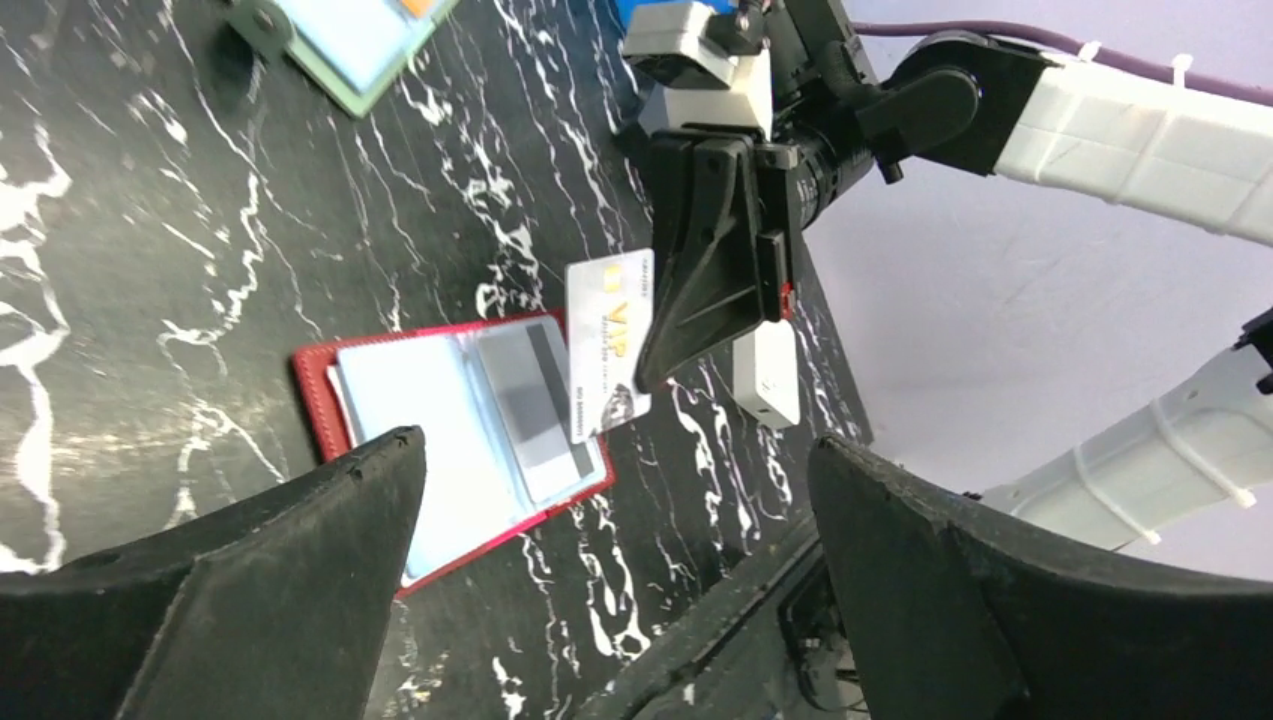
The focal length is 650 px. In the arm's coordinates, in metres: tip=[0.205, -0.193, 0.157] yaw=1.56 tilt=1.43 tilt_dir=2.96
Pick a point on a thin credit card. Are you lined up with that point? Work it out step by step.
Thin credit card: at (611, 281)
Where the gripper would land if lowered vertically: (305, 535)
Offset right in the picture ≈ 0.073 m
Offset up in the picture ≈ 0.113 m
Picture right, in the arm's axes = (cos(yaw), sin(yaw)) = (cos(1.56), sin(1.56)) = (0.011, 1.000)
Picture up, in the arm's axes = (-sin(yaw), cos(yaw)) = (-1.000, 0.011)
Move = offset right * picture right + offset up * picture up = 0.073 * (0.011, 1.000) + 0.113 * (-1.000, 0.011) = (-0.112, 0.074) m
Goal = tip + move = (0.205, -0.193) + (-0.112, 0.074) = (0.093, -0.119) m
Distance to move = sqrt((-0.112)^2 + 0.074^2) = 0.134 m
Lined up (within 0.02 m)? 0.134 >= 0.02, so no
